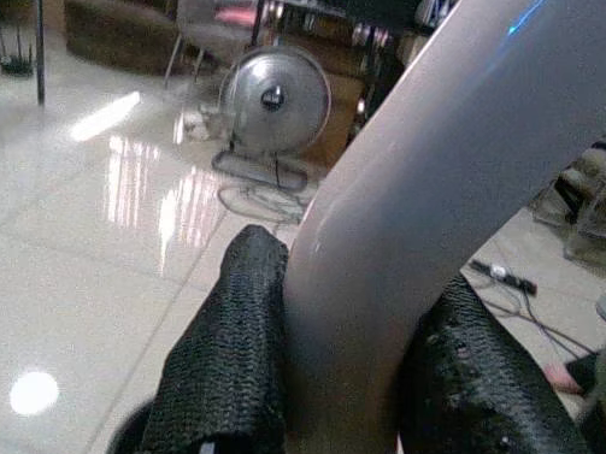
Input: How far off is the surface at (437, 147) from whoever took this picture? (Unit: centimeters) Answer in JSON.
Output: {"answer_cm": 6}
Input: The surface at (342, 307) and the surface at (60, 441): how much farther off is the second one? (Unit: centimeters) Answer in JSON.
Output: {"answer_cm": 71}
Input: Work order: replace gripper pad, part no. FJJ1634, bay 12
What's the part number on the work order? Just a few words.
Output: FJJ1634
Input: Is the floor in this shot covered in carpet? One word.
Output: No
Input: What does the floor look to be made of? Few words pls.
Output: Glossy pale tiles
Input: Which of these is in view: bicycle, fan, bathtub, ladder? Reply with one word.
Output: Fan
